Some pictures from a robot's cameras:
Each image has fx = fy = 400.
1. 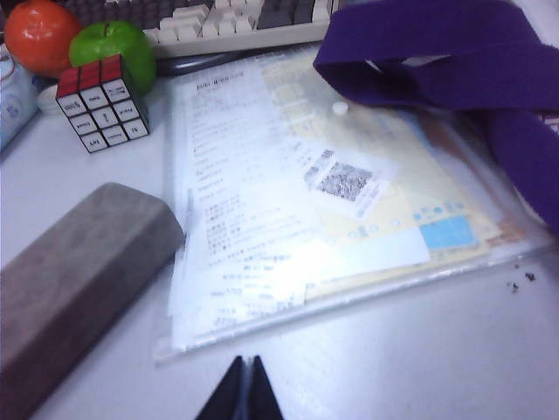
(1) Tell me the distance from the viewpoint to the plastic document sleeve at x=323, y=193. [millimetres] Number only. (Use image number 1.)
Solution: 253
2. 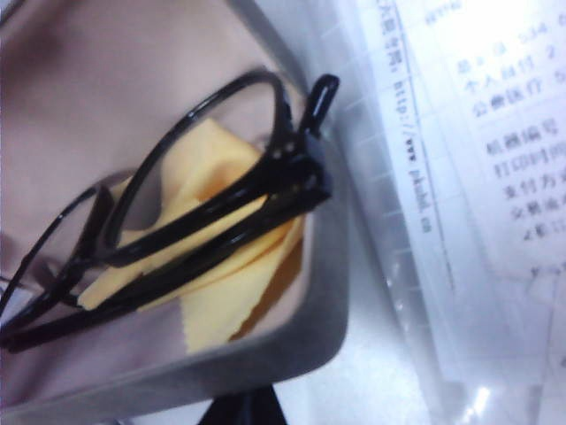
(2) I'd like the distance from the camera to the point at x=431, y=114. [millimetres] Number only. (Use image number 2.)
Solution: 98
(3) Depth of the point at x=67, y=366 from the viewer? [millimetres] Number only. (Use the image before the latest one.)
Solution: 207
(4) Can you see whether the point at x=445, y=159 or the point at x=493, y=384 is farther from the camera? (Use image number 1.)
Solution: point at x=445, y=159
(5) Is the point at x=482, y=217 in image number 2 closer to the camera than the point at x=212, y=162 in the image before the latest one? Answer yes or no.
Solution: yes
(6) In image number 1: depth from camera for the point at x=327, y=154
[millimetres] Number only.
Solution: 278
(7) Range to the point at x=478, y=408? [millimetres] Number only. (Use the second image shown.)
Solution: 104
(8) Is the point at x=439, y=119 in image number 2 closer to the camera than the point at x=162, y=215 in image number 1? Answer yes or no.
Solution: yes
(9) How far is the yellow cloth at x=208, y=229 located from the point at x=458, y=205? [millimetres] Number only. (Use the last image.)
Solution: 61
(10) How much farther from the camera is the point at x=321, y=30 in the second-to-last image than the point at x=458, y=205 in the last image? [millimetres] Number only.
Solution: 296
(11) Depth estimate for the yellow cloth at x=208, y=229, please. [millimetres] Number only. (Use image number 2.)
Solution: 95
